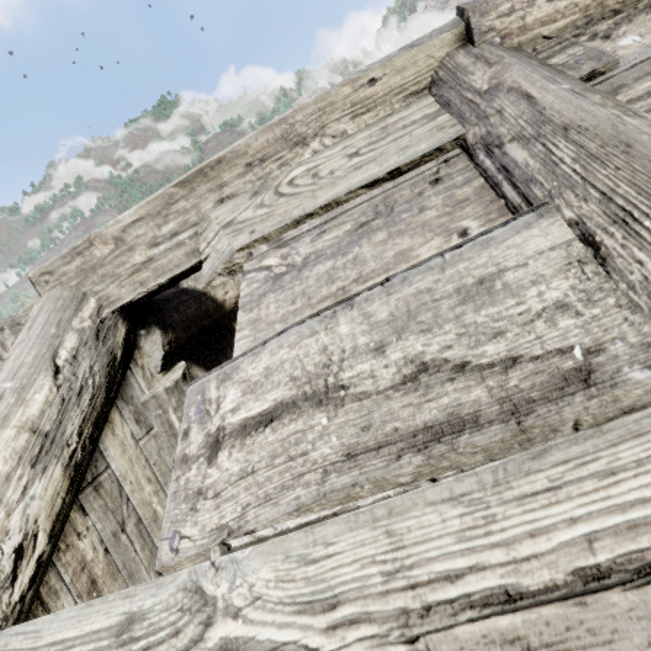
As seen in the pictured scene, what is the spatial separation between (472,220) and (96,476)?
2.04 meters

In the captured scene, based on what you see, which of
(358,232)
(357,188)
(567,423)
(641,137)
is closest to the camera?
(567,423)

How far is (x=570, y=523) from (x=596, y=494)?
0.06 metres

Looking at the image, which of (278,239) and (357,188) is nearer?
(357,188)

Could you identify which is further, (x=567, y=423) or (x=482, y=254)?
(x=482, y=254)

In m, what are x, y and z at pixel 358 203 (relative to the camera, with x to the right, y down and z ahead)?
(0.13, -0.46, 1.74)

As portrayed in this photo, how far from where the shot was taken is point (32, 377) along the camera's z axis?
2184mm

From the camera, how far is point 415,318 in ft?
3.70

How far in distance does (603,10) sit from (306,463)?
6.54 ft

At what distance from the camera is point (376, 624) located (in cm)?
75

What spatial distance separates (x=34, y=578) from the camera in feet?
5.90

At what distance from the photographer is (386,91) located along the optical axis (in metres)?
2.06

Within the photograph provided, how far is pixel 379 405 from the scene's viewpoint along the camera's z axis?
1.03 meters

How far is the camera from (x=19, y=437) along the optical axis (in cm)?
197

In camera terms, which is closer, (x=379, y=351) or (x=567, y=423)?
(x=567, y=423)

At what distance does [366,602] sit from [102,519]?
1.84 m

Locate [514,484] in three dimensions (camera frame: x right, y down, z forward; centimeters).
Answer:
(31, 26, 76)

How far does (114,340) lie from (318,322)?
1738 mm

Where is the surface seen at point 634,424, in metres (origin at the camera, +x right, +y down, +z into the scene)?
(0.49, 0.15, 0.71)

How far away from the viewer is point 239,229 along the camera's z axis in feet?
6.69

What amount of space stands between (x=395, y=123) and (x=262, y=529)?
66.1 inches

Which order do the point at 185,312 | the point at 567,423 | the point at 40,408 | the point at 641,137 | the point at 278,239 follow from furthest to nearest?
1. the point at 185,312
2. the point at 40,408
3. the point at 278,239
4. the point at 641,137
5. the point at 567,423

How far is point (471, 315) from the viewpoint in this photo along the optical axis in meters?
1.04
